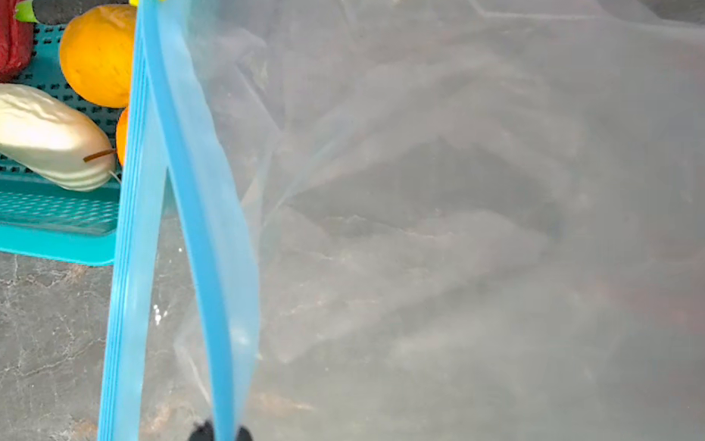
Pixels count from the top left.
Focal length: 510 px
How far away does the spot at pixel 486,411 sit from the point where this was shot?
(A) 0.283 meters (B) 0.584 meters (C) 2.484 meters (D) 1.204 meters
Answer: (A)
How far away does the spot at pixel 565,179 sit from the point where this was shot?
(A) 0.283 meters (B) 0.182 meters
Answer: (A)
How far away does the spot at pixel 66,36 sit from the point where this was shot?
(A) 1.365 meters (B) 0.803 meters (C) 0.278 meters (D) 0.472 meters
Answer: (C)
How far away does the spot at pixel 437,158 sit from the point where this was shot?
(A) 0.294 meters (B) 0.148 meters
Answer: (A)
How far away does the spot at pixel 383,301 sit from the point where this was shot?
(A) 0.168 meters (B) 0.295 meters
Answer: (B)
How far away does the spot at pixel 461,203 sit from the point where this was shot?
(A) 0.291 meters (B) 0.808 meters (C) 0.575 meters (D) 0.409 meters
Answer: (A)
